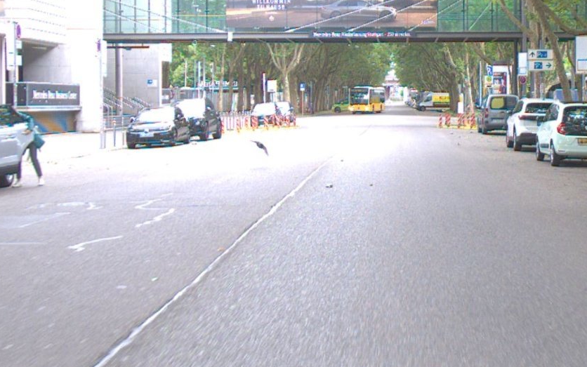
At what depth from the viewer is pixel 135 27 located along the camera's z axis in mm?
65116

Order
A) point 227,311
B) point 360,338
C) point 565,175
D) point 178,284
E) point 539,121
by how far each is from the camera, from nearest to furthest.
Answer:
point 360,338 < point 227,311 < point 178,284 < point 565,175 < point 539,121

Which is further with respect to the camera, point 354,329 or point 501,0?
point 501,0

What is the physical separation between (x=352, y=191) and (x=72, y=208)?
14.9 feet

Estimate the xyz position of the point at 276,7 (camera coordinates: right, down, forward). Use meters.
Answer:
(-0.94, -9.51, 64.43)

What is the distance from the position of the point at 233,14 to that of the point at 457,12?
41.6 ft

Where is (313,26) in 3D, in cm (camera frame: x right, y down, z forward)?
(113, -850, 6427)

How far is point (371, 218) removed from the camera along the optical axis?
14722 mm

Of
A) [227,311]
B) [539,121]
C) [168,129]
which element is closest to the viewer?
[227,311]

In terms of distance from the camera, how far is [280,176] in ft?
76.1

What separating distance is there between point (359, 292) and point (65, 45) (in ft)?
164

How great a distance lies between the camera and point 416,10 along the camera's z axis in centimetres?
6370

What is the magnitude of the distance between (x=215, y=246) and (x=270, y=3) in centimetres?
5322

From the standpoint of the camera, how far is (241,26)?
212 feet

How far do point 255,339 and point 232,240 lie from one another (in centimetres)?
526

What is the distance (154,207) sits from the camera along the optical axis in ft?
56.1

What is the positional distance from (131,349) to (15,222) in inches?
351

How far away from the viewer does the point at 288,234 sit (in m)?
13.0

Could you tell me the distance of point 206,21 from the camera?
64907mm

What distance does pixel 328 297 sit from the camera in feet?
29.3

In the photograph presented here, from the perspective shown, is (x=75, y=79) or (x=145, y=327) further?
(x=75, y=79)

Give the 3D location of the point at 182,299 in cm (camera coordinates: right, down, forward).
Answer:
(-84, 84, 897)

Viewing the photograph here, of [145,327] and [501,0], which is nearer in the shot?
[145,327]
